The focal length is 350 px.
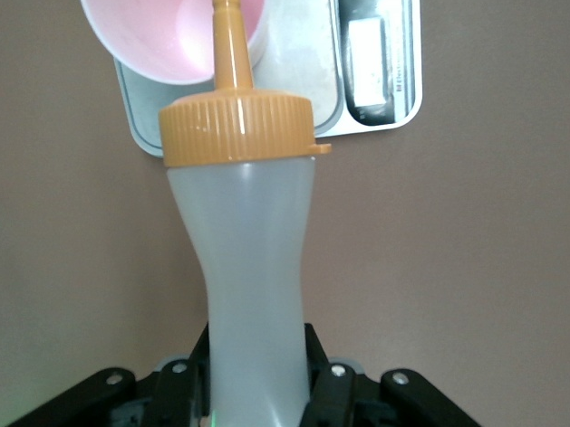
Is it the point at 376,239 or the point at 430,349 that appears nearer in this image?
the point at 376,239

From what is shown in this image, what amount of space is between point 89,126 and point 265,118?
240 millimetres

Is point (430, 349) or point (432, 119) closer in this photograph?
point (432, 119)

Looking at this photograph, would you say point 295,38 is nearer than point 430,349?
Yes

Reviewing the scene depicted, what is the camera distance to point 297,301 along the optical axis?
0.352 ft

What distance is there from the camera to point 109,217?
0.294 m

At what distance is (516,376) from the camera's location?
31.2 cm

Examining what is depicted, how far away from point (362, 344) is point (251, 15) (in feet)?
0.887

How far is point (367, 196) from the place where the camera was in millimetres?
277

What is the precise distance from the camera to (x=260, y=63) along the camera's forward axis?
221 millimetres

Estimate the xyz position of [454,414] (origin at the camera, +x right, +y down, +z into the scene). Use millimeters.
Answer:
(46, 54, 93)

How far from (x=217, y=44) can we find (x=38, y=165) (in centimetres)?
25.8

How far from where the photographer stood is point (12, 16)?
0.256 metres

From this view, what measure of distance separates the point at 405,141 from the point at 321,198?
77 millimetres

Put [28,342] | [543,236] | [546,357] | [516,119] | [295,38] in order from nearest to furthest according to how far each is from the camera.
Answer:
[295,38] → [516,119] → [543,236] → [546,357] → [28,342]

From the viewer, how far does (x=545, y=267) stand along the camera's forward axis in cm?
28.3

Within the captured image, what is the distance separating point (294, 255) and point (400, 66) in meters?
0.184

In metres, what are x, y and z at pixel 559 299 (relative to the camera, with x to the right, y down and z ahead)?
(0.230, 0.073, 0.290)

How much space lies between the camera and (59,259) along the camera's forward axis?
1.007 feet

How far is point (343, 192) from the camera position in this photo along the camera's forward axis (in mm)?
277

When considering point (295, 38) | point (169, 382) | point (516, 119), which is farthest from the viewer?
point (516, 119)

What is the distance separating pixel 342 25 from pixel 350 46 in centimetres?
1.4

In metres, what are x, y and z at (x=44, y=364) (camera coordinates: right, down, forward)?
(-0.233, 0.147, 0.339)
